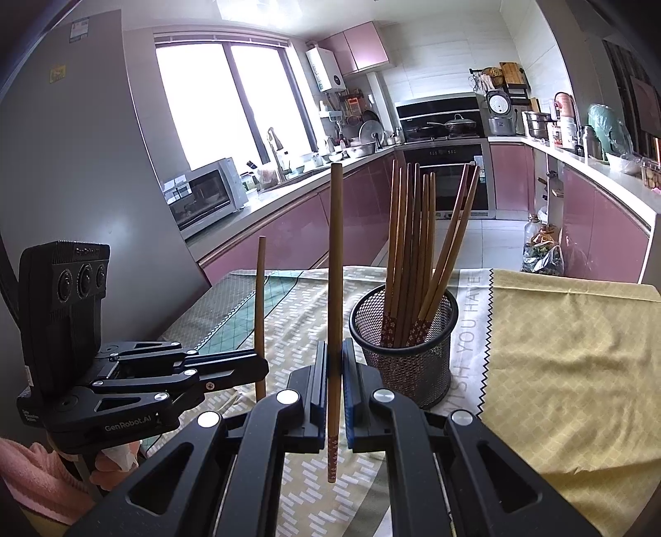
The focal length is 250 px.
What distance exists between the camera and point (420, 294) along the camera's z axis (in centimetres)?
21.2

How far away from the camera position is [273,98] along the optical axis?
5.759ft

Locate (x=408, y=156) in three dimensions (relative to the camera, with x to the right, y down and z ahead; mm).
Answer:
(719, -1211, 2071)

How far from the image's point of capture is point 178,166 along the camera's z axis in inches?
42.12

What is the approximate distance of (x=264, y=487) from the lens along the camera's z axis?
1.72 inches

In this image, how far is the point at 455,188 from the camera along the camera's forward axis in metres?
2.04

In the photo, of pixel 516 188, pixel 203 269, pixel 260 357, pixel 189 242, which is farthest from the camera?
pixel 516 188

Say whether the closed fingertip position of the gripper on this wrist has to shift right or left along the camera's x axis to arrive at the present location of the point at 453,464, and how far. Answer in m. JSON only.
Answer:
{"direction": "right", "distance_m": 0.033}

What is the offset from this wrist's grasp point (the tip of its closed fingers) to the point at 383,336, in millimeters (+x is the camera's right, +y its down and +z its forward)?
(47, 11, 102)

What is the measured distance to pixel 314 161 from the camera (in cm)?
195.1

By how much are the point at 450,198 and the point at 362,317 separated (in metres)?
2.36

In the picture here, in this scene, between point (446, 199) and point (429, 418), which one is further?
point (446, 199)

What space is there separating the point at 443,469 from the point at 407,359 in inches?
4.54

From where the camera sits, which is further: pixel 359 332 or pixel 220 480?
pixel 359 332

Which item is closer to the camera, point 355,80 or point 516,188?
point 516,188

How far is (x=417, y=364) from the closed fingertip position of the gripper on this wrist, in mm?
77

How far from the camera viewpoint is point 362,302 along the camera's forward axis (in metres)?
0.23

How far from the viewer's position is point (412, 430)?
0.06 meters

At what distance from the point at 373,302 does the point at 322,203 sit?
1.12 metres

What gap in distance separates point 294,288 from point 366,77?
113.96 inches

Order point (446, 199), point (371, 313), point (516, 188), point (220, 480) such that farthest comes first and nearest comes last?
point (446, 199)
point (516, 188)
point (371, 313)
point (220, 480)

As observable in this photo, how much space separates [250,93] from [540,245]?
2.28 m

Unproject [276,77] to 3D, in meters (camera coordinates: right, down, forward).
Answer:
(-0.514, -1.949, 1.732)

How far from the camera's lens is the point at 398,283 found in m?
0.22

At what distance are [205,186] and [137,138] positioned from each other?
18.30 inches

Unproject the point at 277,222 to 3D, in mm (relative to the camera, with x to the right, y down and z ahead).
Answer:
(-221, -260, 997)

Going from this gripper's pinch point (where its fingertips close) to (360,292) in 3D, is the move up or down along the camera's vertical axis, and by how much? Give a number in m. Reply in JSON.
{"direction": "up", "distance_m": 0.026}
